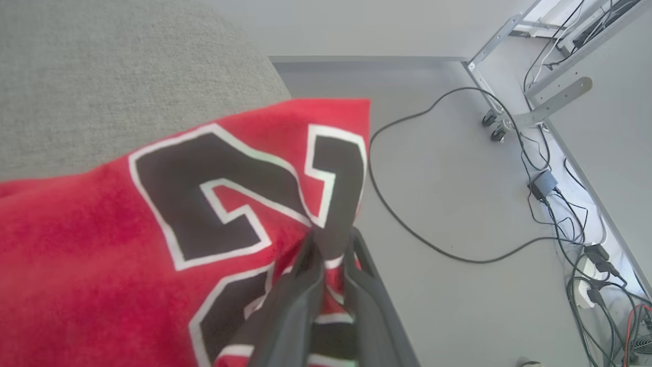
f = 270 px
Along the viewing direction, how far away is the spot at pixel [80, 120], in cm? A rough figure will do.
18 cm
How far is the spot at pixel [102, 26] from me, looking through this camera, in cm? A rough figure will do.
23 cm
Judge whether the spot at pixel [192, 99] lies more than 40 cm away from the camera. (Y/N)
N
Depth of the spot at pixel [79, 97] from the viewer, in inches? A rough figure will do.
7 in
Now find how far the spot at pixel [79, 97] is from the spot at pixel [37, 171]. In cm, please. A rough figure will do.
6 cm
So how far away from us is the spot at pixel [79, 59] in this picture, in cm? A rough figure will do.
20 cm
